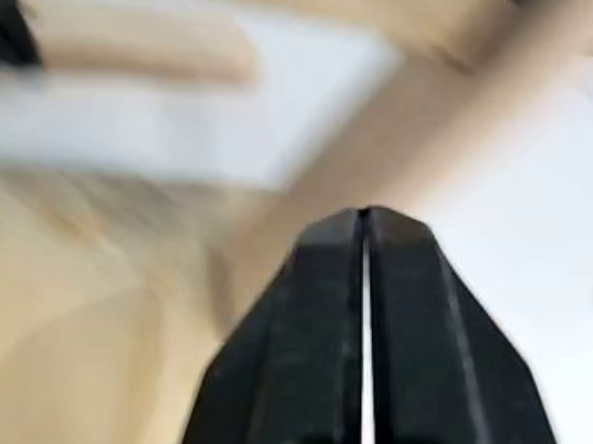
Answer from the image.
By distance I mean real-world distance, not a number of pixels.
Operator: Now find how far point x=340, y=297 is from point x=171, y=296. Tell me briefly.
Robot: The distance is about 12.0 centimetres.
Operator: Tell me the distance from the camera to point x=196, y=245. Tell me briefly.
Robot: About 19.7 centimetres from the camera.
Operator: How far off is point x=355, y=215 from whoever took this picture? Tell me briefly.
Robot: Close to 9.2 centimetres.
Operator: What depth would a depth sensor at the camera report for point x=0, y=16? Tell me briefly.
Robot: Somewhere near 18.2 centimetres.
Operator: Distance from camera to point x=573, y=328: does it exceed 40 centimetres? (yes/no)
Robot: No
